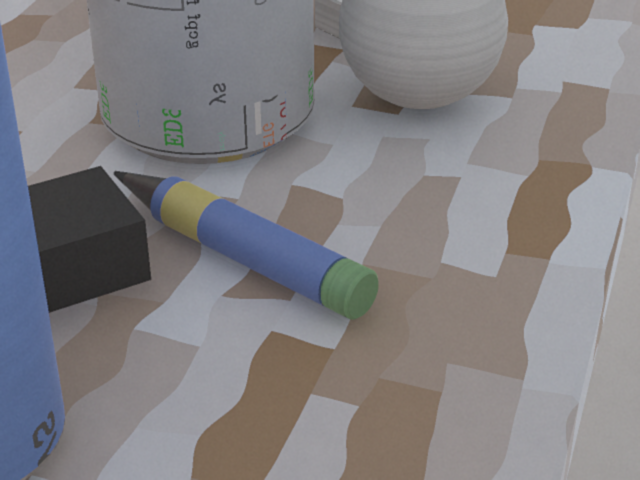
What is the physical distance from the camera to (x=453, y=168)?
433 mm

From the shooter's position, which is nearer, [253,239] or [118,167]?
[253,239]

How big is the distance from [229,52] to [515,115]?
0.385 ft

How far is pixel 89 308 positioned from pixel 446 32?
155 millimetres

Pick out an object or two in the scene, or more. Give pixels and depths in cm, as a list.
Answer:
- marker [257, 243]: 37.3 cm

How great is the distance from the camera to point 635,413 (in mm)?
1317

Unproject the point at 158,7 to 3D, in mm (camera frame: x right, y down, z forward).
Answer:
(-51, -74, 398)

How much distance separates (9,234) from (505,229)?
0.593 feet

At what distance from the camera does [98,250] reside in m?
0.37

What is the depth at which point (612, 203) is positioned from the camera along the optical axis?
414mm

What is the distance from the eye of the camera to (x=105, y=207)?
37.4cm

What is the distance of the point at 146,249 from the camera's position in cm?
37.4

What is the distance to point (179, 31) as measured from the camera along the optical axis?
402 mm

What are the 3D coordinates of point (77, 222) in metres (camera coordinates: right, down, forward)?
(-0.071, -0.005, 0.368)

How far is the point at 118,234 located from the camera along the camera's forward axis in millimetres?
366

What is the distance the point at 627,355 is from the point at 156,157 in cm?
104.8

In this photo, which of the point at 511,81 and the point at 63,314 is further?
the point at 511,81
